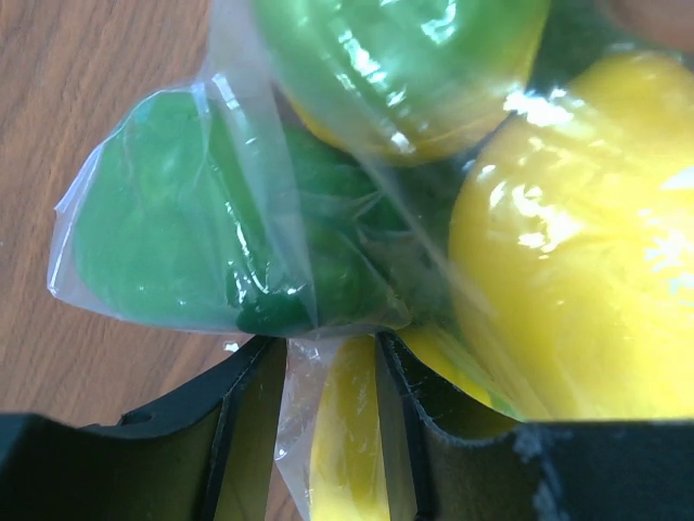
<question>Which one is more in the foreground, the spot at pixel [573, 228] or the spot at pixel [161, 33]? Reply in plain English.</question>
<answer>The spot at pixel [573, 228] is nearer the lens.</answer>
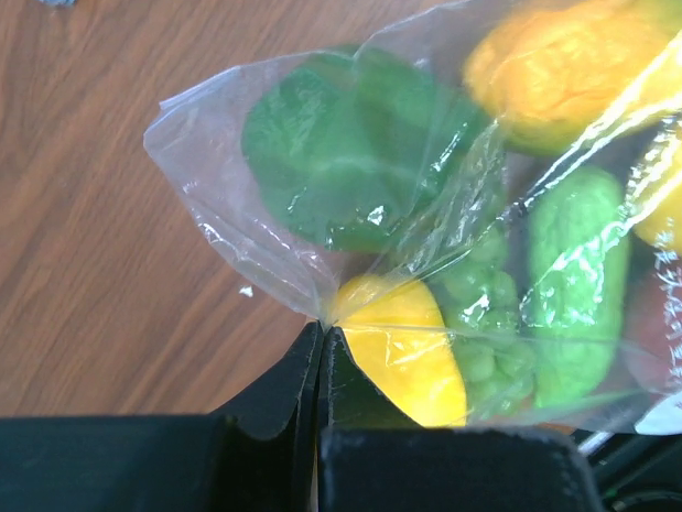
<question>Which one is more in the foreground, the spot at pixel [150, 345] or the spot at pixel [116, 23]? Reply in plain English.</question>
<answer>The spot at pixel [116, 23] is nearer the lens.</answer>
